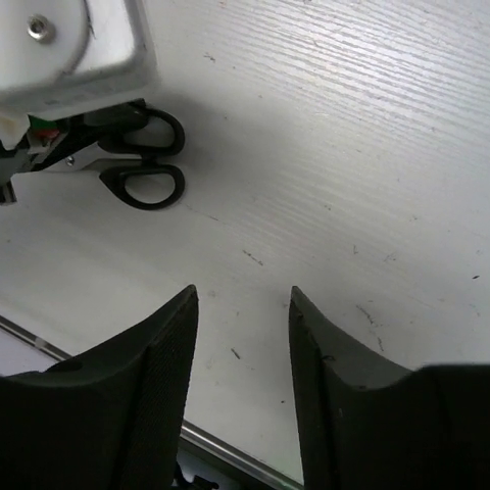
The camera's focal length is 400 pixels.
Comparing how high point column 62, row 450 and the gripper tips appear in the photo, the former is lower.
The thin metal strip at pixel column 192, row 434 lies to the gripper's left.
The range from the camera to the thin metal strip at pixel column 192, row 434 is 310 mm.
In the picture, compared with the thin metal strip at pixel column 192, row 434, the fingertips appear higher.
